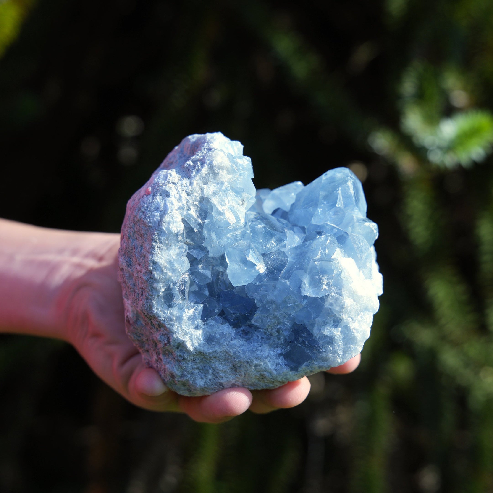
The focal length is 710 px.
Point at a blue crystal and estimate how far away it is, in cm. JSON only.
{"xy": [245, 270], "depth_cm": 33.0}
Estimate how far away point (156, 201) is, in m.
0.326
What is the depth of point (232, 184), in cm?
33.9
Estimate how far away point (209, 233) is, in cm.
33.5
